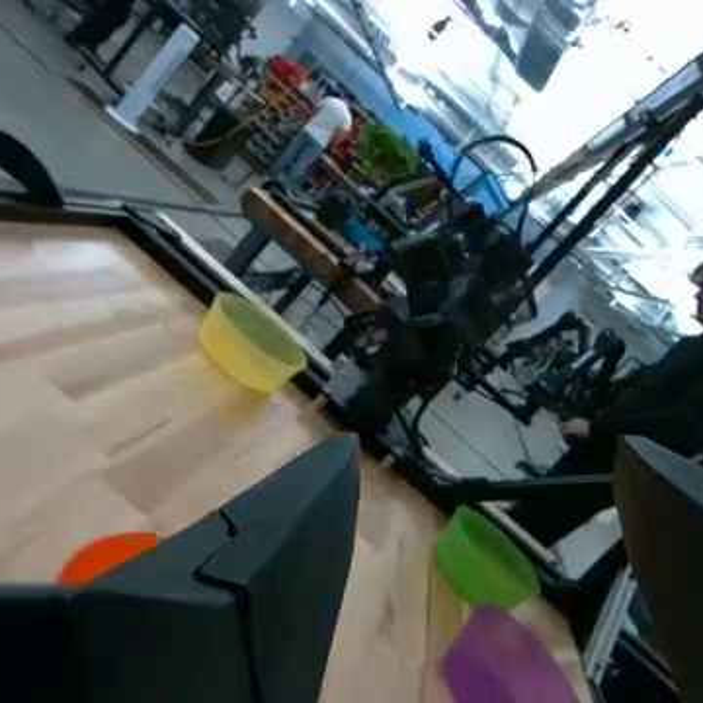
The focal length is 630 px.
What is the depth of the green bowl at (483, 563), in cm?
64.2
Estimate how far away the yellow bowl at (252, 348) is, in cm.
62.4
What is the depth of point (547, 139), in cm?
486.9
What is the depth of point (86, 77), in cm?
474.0
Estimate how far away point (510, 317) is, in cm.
66.2
